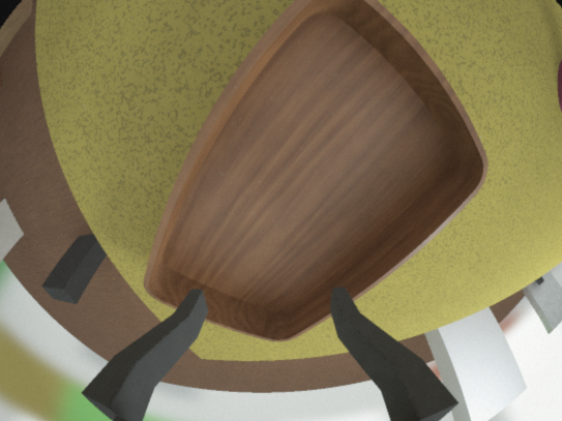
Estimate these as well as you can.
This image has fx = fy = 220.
> Tell me the distance from the viewpoint to the tray at pixel <316, 170>. (Unit: cm) Return JSON.
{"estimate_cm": 15.9}
> I want to know how far the point at <293, 5> is from the camera. (Unit: cm) Return JSON.
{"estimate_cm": 6.9}
> The point at <182, 233> is how far from the tray at pixel <316, 170>? (Unit: cm) Return JSON.
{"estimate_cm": 13.2}
> camera to the point at <512, 205> distance pls
(Unit: cm) Return JSON.
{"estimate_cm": 17.8}
> Depth-wise, how much farther is the point at <329, 243> than the point at <234, 112>? (Unit: cm) Return JSON.
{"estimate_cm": 6.3}
